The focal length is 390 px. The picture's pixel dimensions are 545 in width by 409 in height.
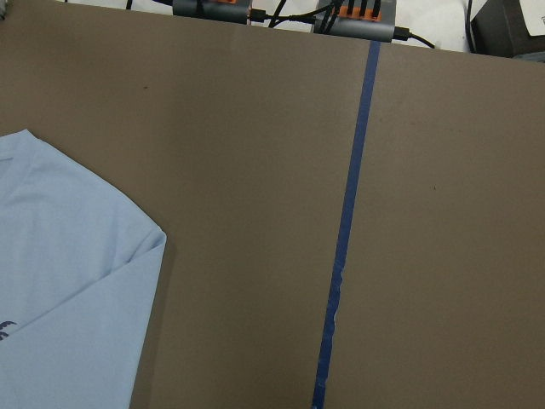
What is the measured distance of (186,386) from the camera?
353 mm

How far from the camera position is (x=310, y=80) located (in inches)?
15.20

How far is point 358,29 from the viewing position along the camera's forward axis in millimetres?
466

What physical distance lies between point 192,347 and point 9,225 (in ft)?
0.700

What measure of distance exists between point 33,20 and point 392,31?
39.4cm

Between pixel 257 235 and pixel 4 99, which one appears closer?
pixel 257 235

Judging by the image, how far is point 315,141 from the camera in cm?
37.8

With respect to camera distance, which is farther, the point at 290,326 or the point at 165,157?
the point at 165,157

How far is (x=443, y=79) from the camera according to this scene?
0.380 meters

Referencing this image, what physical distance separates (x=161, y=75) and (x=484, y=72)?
12.42 inches

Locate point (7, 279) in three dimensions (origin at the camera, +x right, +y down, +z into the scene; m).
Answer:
(-0.254, 0.073, 0.374)

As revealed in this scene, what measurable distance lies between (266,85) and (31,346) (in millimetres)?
331

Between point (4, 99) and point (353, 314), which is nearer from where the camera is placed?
point (353, 314)

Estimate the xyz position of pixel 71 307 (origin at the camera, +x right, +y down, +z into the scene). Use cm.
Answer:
(-18.8, 9.7, 36.6)

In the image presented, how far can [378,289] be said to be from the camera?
357 millimetres

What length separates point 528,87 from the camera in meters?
0.375

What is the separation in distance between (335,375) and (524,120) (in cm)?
29.5

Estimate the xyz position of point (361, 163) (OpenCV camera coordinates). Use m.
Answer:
(0.083, -0.038, 0.373)

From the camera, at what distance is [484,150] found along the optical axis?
369mm

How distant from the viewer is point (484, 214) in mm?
362

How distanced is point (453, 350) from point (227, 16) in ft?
1.417
